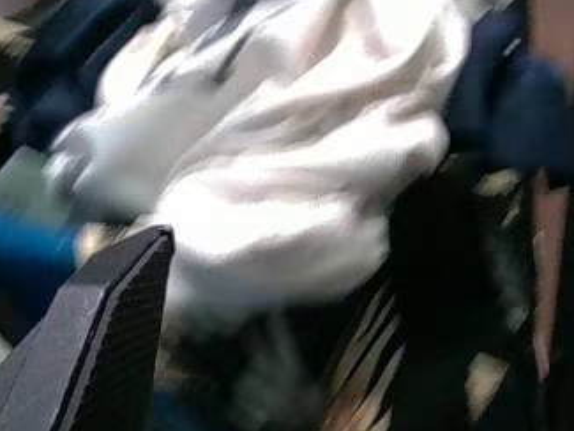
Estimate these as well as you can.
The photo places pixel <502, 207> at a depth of 30 cm.
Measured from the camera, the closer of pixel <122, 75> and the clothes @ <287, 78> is the clothes @ <287, 78>.
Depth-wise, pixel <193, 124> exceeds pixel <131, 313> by 19 cm.
